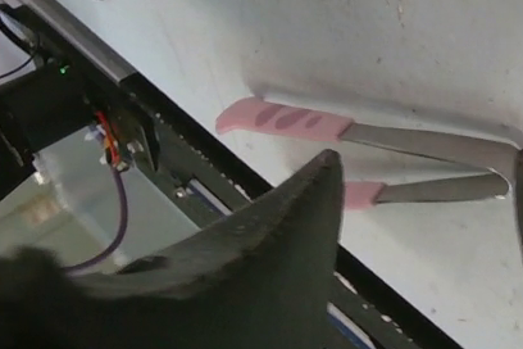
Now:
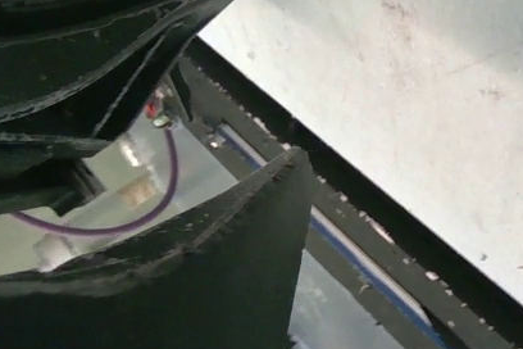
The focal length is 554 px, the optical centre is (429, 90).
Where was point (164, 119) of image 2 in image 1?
[123, 165]
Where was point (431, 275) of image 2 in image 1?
[385, 318]
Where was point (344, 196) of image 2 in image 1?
hidden
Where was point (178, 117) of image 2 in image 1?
[135, 163]
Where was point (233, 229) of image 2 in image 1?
on the gripper
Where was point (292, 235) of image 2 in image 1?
on the gripper
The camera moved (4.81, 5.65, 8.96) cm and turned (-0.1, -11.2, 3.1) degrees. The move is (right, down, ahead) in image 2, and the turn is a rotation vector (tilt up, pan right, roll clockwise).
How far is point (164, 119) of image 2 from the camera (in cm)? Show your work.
Same point in image 1: (123, 165)
Lens distortion: small
Corrected for the turn = (123, 165) rotated by (0.1, 11.2, -3.1) degrees = (256, 170)
Disparity in x = 256 - 164 = 92 px
Pixels from centre = 256 - 429 = -173 px
Depth = (focal length * move right - pixels from centre * move ahead) / disparity = (554 * 4.81 - (-173) * 8.96) / 92 = (2664.74 - (-1550.08)) / 92 = 4214.82 / 92 = 45.8 cm
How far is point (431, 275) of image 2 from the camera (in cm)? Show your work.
Same point in image 1: (385, 318)
Lens distortion: small
Corrected for the turn = (385, 318) rotated by (0.1, 11.2, -3.1) degrees = (506, 317)
Disparity in x = 506 - 431 = 75 px
Pixels from centre = 506 - 429 = 77 px
Depth = (focal length * move right - pixels from centre * move ahead) / disparity = (554 * 4.81 - 77 * 8.96) / 75 = (2664.74 - 689.92) / 75 = 1974.82 / 75 = 26.3 cm
